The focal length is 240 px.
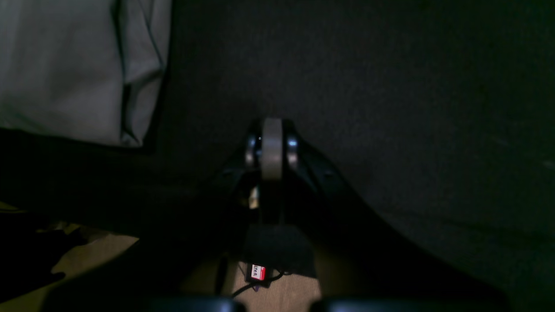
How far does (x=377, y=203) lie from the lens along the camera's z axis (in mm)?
157

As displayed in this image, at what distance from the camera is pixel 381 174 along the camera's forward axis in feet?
0.512

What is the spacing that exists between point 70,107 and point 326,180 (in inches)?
7.99

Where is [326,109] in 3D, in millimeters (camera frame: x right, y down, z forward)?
(32, -30, 159)

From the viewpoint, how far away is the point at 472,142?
14.5 cm

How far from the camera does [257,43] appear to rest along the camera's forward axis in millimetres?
163

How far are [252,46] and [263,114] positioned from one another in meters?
0.046

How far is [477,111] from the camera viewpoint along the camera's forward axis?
143mm

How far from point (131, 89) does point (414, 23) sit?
196 millimetres

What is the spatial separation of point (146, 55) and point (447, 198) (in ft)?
0.736

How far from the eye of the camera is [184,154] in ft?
0.588

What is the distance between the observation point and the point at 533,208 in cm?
14.1

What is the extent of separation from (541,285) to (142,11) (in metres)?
0.312

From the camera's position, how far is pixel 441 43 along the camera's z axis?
0.144 meters

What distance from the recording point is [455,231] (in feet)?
0.491

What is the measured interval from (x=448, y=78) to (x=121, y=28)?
0.221 m

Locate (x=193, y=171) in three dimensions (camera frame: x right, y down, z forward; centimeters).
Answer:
(-6.2, 1.2, 17.9)

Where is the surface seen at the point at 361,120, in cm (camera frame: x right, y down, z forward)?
(5.3, -2.3, 15.5)
